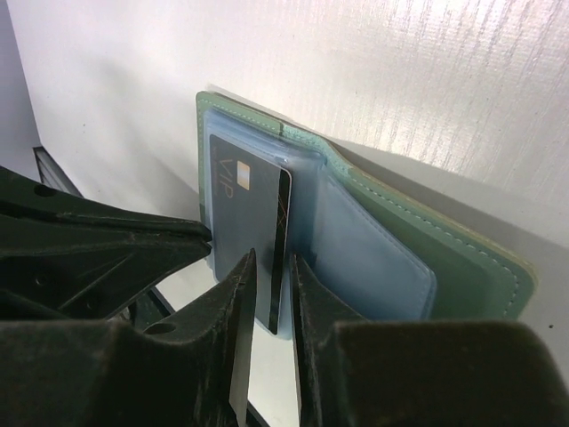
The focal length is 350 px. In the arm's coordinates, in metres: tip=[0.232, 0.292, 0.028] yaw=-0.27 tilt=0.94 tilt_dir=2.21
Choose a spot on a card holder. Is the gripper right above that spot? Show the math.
Card holder: pixel (352, 253)
Going straight down, the gripper lands at: (272, 261)
Offset right in the picture ~ 0.037 m
Offset up in the picture ~ 0.015 m
Picture right, in the arm's axes = (cos(yaw), sin(yaw)) = (cos(-0.27), sin(-0.27)) = (0.964, -0.267)
Picture up, in the arm's axes = (-sin(yaw), cos(yaw)) = (0.267, 0.964)
Move = offset right * picture right + offset up * picture up = 0.037 * (0.964, -0.267) + 0.015 * (0.267, 0.964) = (0.040, 0.005) m
Target = tip + move = (0.232, 0.292) + (0.040, 0.005) = (0.272, 0.297) m
Length of the move = sqrt(0.040**2 + 0.005**2) = 0.040 m
Lined up (within 0.02 m)? 0.040 >= 0.02, so no
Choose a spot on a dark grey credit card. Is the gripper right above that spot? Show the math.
Dark grey credit card: pixel (250, 186)
Going straight down, the gripper lands at: (272, 261)
Offset right in the picture ~ -0.011 m
Offset up in the picture ~ 0.031 m
Picture right, in the arm's axes = (cos(yaw), sin(yaw)) = (cos(-0.27), sin(-0.27)) = (0.964, -0.267)
Picture up, in the arm's axes = (-sin(yaw), cos(yaw)) = (0.267, 0.964)
Move = offset right * picture right + offset up * picture up = -0.011 * (0.964, -0.267) + 0.031 * (0.267, 0.964) = (-0.002, 0.033) m
Target = tip + move = (0.232, 0.292) + (-0.002, 0.033) = (0.230, 0.325) m
Length of the move = sqrt((-0.002)**2 + 0.033**2) = 0.033 m
Lined up (within 0.02 m)? 0.033 >= 0.02, so no
